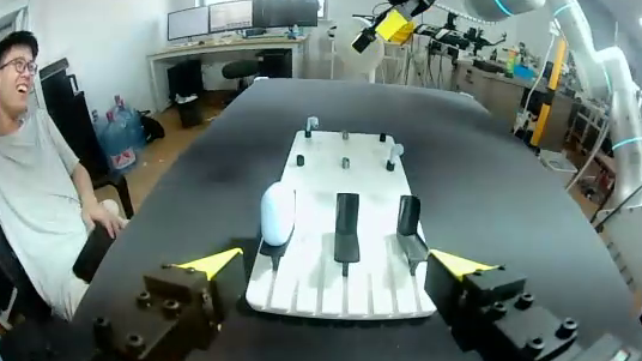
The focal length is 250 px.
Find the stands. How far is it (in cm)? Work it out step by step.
Location: (347, 226)
Opposite edges: (347, 193), (347, 275)
Size in the image = 275 − 193 = 82 px
True size ≈ 7.3 cm
Distance = focal length × true size ÷ size in the image = 250 × 7.3 ÷ 82 = 22.3 cm
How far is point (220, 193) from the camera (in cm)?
28.6
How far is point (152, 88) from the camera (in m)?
2.183
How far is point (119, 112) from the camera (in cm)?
139.9
